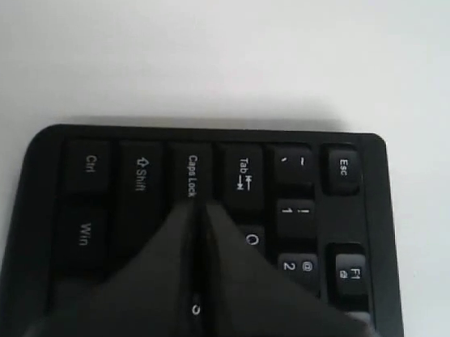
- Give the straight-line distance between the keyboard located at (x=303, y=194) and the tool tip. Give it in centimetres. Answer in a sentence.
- The straight-line distance between the gripper tips and the keyboard is 5.1 centimeters.
